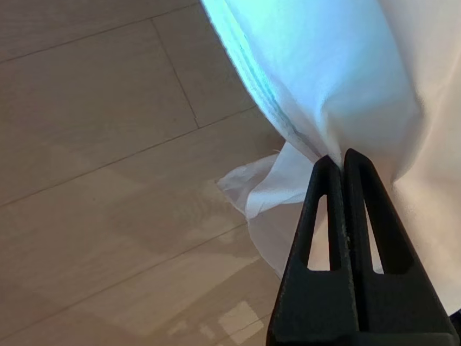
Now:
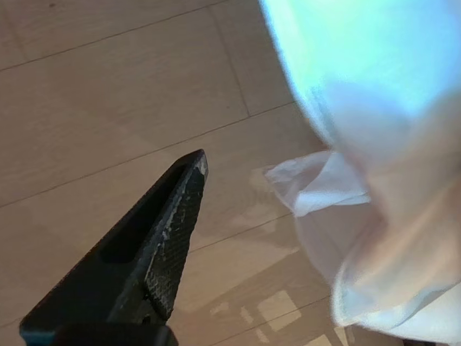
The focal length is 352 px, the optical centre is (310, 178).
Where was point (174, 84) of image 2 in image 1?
[117, 98]
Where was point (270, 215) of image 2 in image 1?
[226, 226]
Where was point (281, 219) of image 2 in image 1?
[238, 229]
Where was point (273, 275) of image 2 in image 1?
[232, 287]
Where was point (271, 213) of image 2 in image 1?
[228, 224]
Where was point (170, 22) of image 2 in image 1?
[109, 35]
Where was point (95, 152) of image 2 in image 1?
[31, 172]
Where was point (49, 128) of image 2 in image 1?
out of view
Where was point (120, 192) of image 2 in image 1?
[62, 214]
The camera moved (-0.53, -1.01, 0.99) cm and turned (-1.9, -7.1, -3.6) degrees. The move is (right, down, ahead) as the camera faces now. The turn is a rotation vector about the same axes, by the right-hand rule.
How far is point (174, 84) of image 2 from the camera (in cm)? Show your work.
Match in image 1: (117, 98)
Lens distortion: small
With the camera's turn undone = (117, 98) rotated by (1.9, 7.1, 3.6) degrees = (174, 80)
Shift in y = 80 - 84 = -4 px, too small to triangulate
Depth by eye ≈ 63.9 cm
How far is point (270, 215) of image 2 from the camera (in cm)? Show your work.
Match in image 1: (226, 226)
Lens distortion: small
With the camera's turn undone = (226, 226) rotated by (1.9, 7.1, 3.6) degrees = (269, 209)
Shift in y = 209 - 215 = -6 px, too small to triangulate
Depth by eye ≈ 72.7 cm
